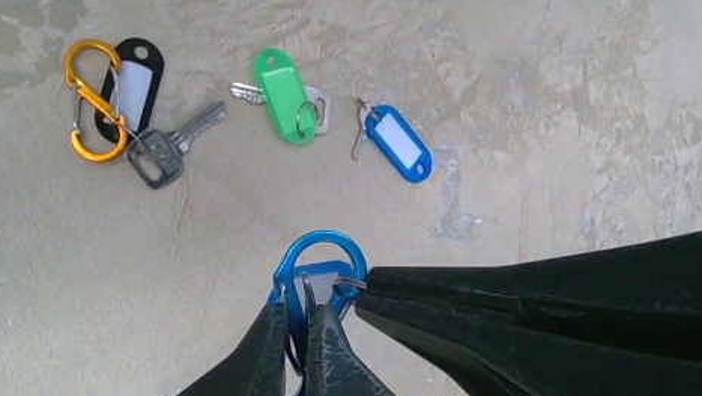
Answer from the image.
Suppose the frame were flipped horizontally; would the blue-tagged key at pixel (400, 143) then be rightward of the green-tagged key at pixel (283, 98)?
No
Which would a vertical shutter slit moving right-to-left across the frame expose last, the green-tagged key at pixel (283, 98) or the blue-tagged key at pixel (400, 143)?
The green-tagged key
